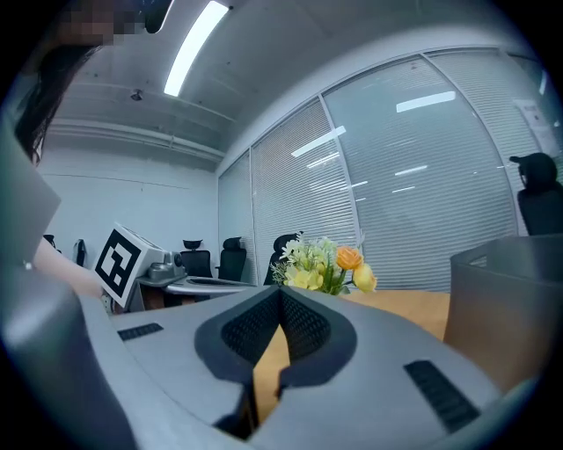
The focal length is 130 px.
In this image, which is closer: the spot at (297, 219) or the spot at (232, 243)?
In this photo, of the spot at (297, 219) and the spot at (232, 243), the one closer to the camera is the spot at (297, 219).
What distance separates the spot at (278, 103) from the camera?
The spot at (278, 103) appears at a camera distance of 1.33 m.
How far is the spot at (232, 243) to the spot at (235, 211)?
In the real scene, the spot at (232, 243) and the spot at (235, 211) are separated by 0.46 m, point to point.
